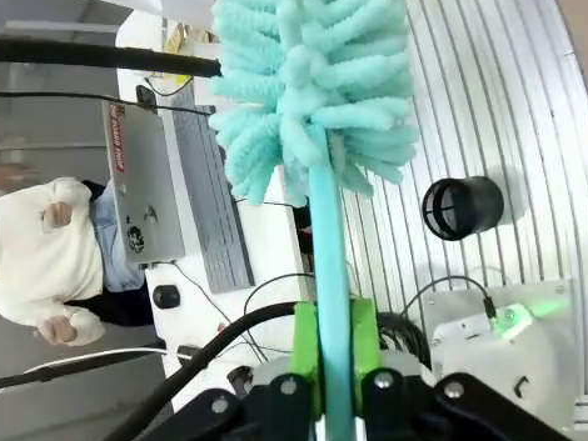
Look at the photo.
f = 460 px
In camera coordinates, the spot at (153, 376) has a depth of 204.3cm.
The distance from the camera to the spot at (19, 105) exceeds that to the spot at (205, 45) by 100.7cm.
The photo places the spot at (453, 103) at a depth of 62.4cm.
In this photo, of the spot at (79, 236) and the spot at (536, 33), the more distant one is the spot at (79, 236).
